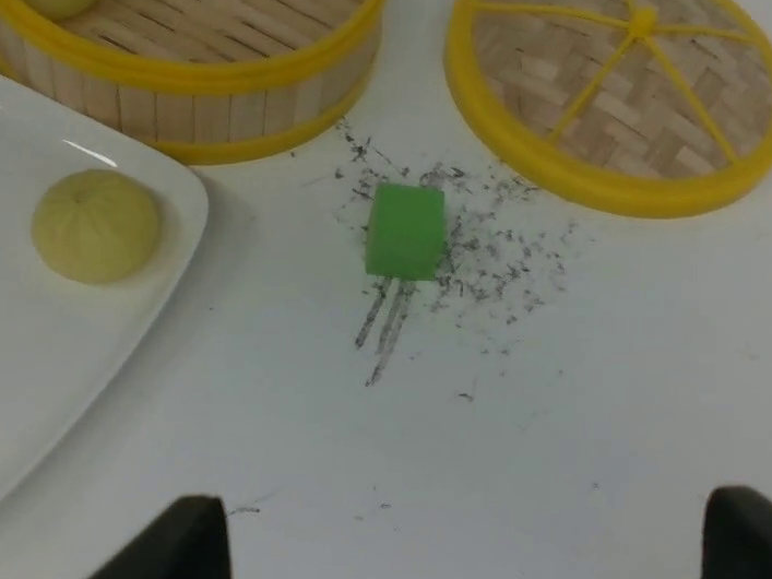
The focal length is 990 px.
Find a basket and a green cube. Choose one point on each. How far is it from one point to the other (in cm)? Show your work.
Basket: pixel (180, 68), depth: about 47.5 cm
Green cube: pixel (408, 207), depth: about 49.3 cm
Difference across the image: about 12.6 cm
Depth difference = 49.3 - 47.5 = 1.8 cm
Total distance = sqrt(difference across the image^2 + depth difference^2) = sqrt(12.6^2 + 1.8^2) = 12.7 cm
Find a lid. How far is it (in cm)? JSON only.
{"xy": [617, 75], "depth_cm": 57.6}
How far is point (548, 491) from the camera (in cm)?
45.9
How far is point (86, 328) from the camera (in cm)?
46.0
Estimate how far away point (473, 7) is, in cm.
60.8
